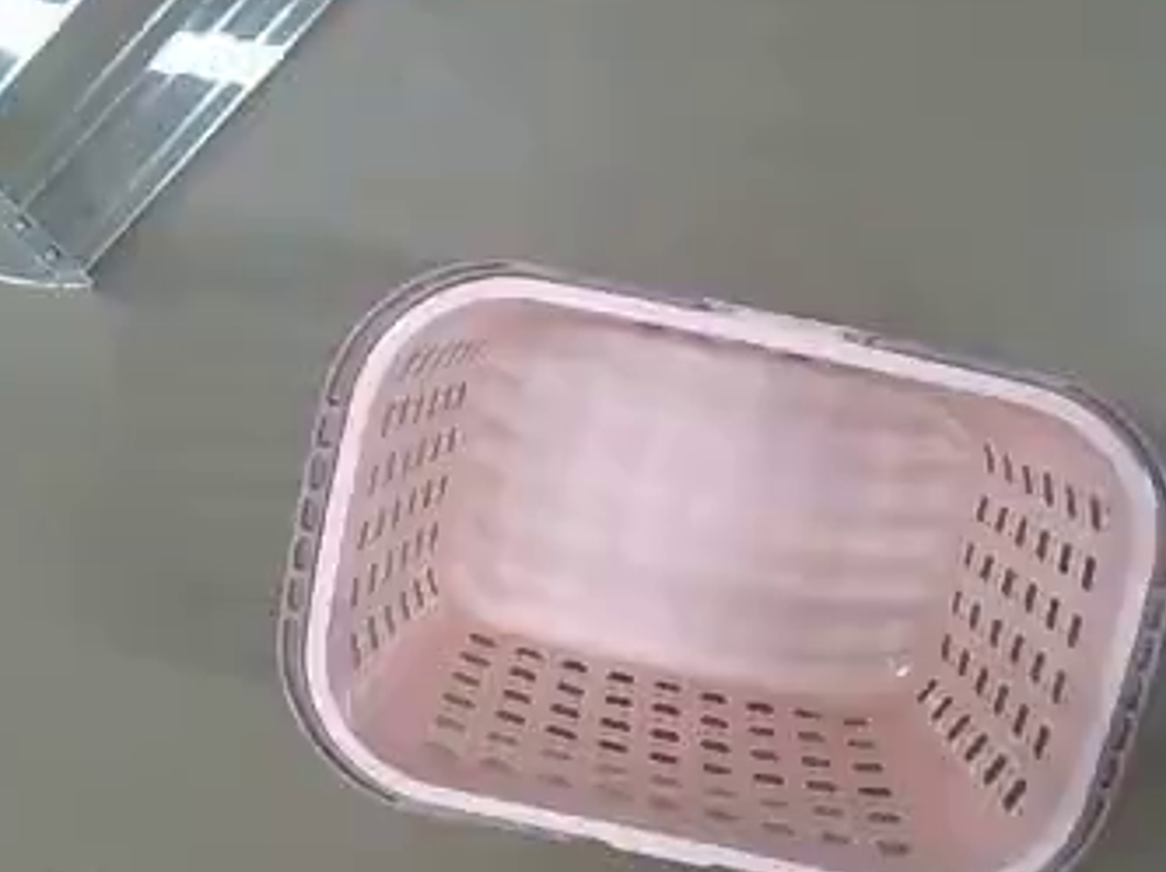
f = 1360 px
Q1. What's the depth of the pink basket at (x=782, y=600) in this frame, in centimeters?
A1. 64.6

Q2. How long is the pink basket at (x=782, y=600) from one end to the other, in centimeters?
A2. 29.7

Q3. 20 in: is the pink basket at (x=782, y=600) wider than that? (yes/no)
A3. No

